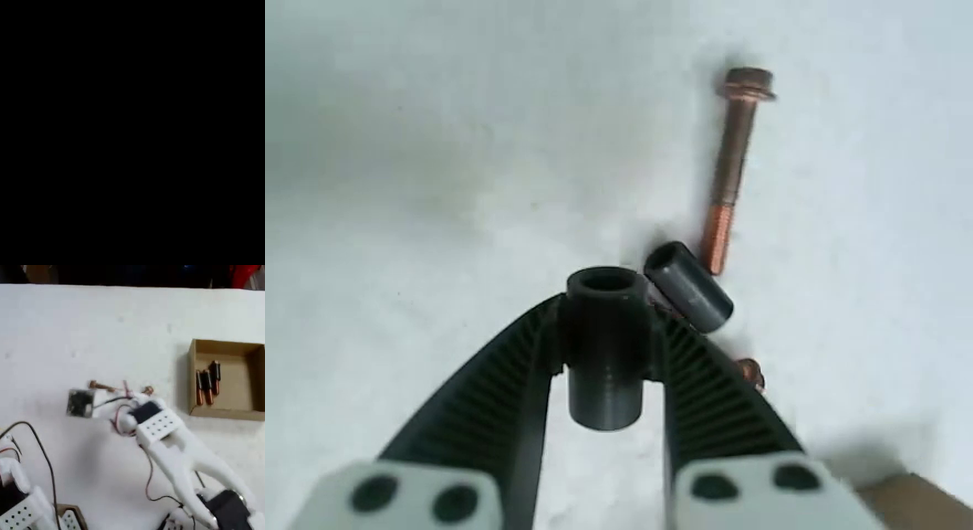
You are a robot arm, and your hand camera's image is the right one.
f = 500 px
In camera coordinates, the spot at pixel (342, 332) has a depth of 5.9 in.
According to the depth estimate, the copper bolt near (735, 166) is 7.0 in from the camera.
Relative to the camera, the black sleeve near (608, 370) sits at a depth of 4.8 in.
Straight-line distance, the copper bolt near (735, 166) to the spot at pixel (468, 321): 4.2 in.
